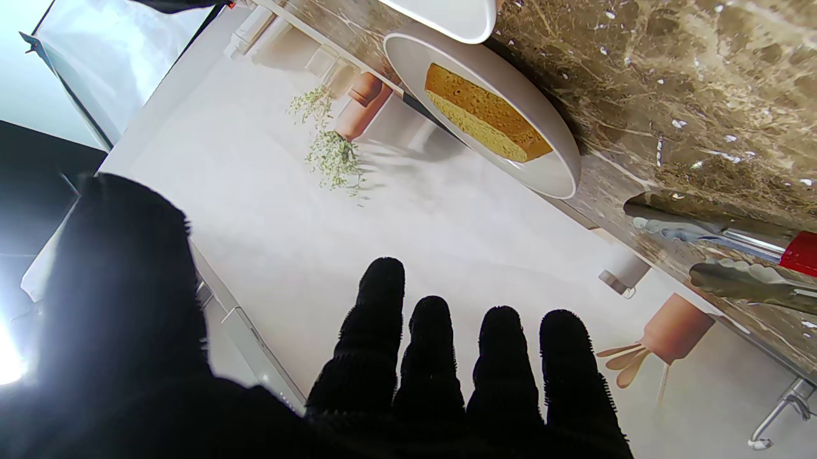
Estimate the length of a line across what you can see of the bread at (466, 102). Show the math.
Actual size ≈ 15.5 cm
Opposite edges: (426, 74), (541, 156)
Size in the image = √((541 − 426)² + (156 − 74)²) = 141 px
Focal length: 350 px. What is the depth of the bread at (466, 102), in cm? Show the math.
Distance from the camera = focal length × actual size / size in the image = 350 × 15.5 / 141 = 38.5 cm
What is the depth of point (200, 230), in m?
0.92
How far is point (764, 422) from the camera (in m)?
0.50
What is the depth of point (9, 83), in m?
2.24
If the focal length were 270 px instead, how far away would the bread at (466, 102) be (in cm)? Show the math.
Distance from the camera = focal length × actual size / size in the image = 270 × 15.5 / 141 = 29.7 cm
